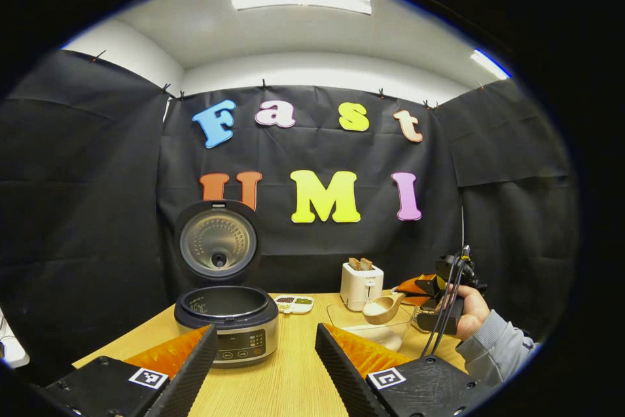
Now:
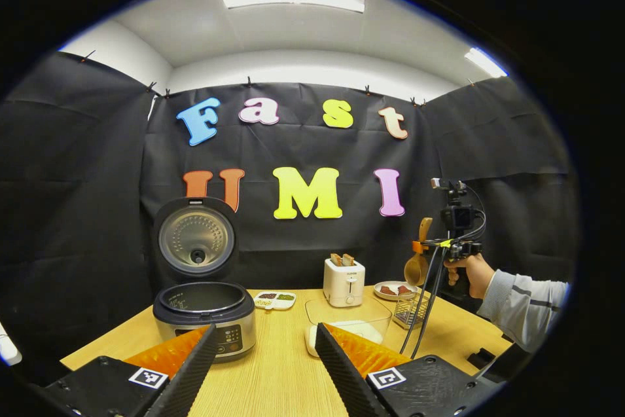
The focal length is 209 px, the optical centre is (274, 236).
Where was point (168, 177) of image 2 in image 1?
[185, 180]
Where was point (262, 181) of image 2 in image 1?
[279, 184]
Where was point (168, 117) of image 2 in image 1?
[183, 119]
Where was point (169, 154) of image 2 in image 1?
[185, 156]
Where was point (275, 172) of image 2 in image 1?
[293, 175]
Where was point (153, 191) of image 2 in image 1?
[170, 193]
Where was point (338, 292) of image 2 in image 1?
[356, 297]
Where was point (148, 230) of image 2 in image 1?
[164, 232]
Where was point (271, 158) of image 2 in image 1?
[289, 161]
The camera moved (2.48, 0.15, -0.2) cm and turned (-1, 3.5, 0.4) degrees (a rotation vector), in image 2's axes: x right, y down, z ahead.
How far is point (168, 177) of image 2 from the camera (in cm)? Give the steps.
Match in image 1: (185, 180)
Lens distortion: too large to triangulate
Depth by eye ≈ 94.6 cm
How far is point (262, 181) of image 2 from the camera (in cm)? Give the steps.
Match in image 1: (279, 184)
Lens distortion: too large to triangulate
Depth by eye ≈ 97.2 cm
